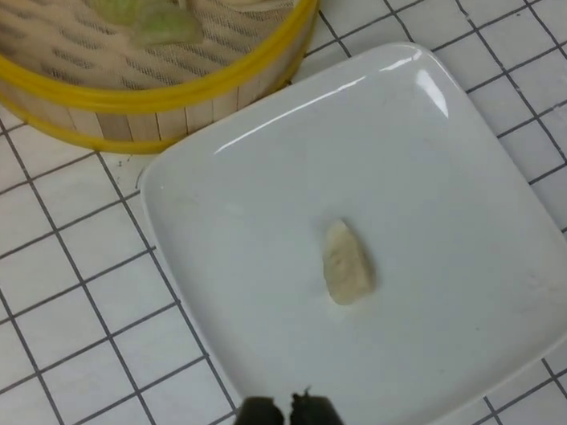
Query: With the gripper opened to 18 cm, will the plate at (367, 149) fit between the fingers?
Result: no
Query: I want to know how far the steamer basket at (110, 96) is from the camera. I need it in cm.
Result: 42.3 cm
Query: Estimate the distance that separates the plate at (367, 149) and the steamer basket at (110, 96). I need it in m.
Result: 0.177 m
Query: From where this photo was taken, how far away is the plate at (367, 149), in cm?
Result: 49.7 cm
